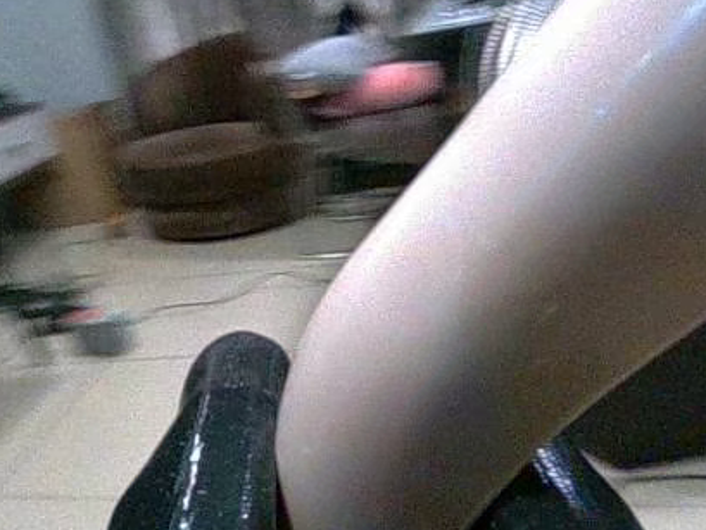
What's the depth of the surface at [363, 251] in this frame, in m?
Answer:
0.064m.
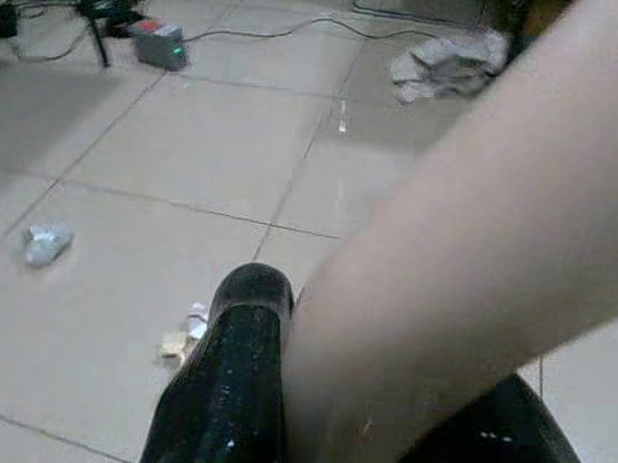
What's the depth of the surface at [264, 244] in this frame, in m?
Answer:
1.012m.
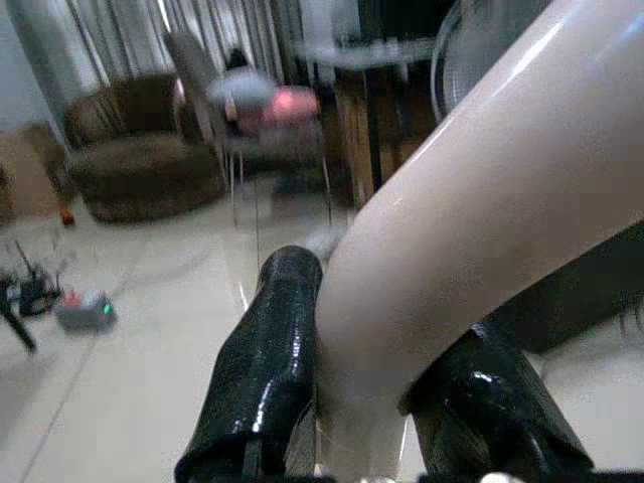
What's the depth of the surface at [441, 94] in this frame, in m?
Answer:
0.835m.
